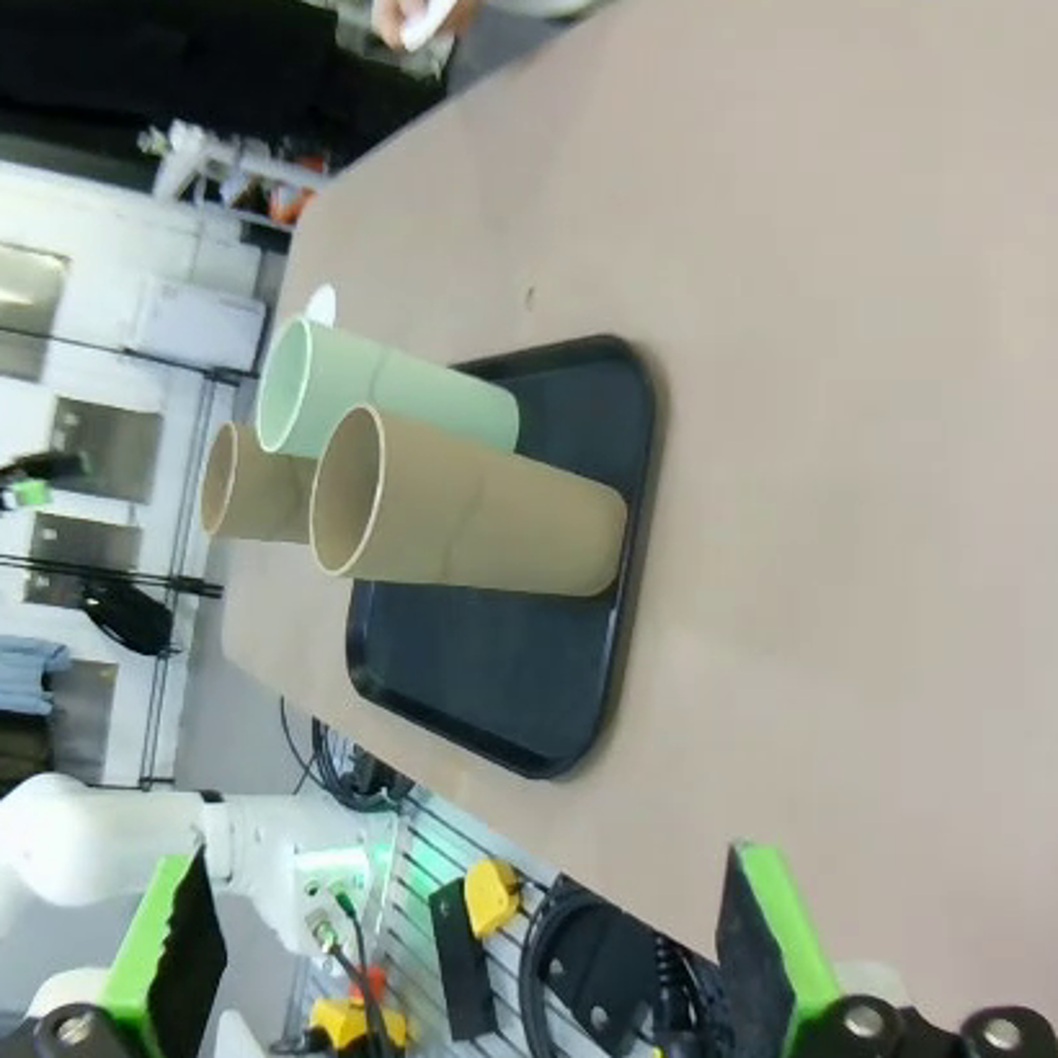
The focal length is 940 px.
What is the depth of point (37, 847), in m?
0.828
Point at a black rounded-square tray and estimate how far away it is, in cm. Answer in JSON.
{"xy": [507, 674], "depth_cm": 59.5}
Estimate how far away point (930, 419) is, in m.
0.350
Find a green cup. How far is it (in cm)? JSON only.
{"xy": [323, 372], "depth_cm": 52.7}
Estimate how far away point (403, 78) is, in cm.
233.7
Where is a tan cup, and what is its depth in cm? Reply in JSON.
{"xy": [427, 507], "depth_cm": 42.9}
